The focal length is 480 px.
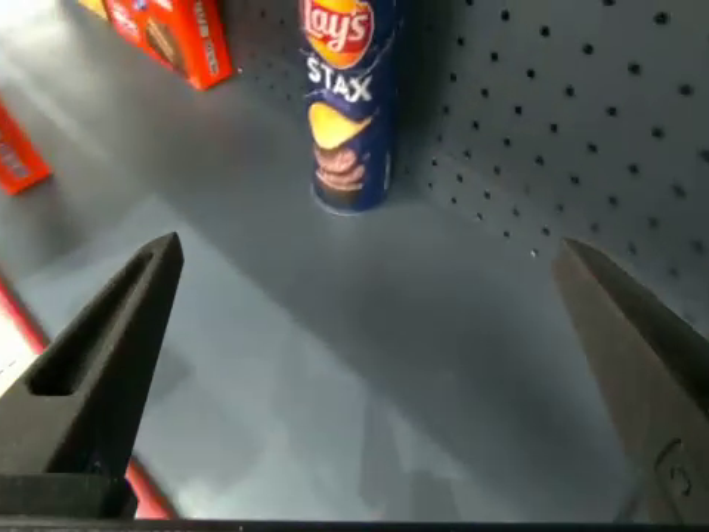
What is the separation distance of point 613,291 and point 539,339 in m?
0.256

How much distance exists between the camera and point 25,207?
40.7 centimetres

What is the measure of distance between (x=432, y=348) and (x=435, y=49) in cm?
20.2

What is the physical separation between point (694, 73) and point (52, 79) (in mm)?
576

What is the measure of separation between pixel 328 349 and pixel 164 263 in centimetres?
23.8

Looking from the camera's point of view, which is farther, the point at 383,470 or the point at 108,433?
the point at 383,470

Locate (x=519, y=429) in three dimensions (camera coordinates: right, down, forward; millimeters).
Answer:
(104, 103, 309)

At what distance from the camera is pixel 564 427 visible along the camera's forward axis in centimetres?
30.9

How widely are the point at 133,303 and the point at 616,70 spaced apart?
0.263 metres

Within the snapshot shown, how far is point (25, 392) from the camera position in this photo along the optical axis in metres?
0.074

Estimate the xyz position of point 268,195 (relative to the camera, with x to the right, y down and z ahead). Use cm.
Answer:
(-7.6, -6.1, 42.0)

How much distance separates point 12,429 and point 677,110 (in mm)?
294

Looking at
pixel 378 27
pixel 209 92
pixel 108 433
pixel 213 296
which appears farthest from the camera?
pixel 209 92

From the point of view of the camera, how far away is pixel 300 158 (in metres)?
0.445

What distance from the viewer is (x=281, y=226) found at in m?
0.401

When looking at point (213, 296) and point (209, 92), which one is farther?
point (209, 92)

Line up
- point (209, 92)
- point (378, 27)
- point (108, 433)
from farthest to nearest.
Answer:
point (209, 92) → point (378, 27) → point (108, 433)

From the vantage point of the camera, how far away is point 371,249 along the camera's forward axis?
0.388 metres

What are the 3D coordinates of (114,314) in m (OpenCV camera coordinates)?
(-0.048, 0.010, 0.094)

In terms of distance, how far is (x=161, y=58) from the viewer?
517 mm

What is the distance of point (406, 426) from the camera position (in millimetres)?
311

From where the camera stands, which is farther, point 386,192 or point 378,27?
point 386,192

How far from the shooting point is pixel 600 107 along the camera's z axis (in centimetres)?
27.0
